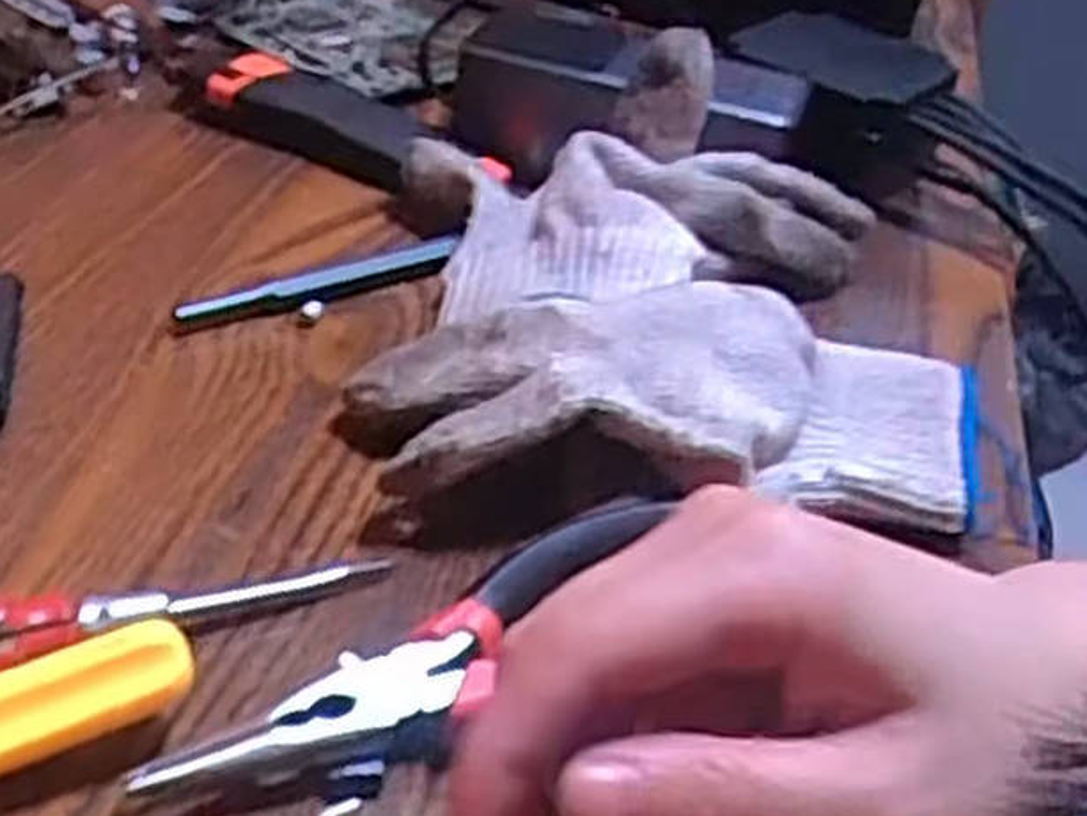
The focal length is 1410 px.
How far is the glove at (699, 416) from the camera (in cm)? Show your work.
Edges: (345, 384), (975, 424)
Real size ~ 17.9 cm
Size in pixels = sqrt((975 - 345)**2 + (424 - 384)**2) = 631 px
Depth = focal length * real size / size in pixels = 1410 * 17.9 / 631 = 40.0 cm
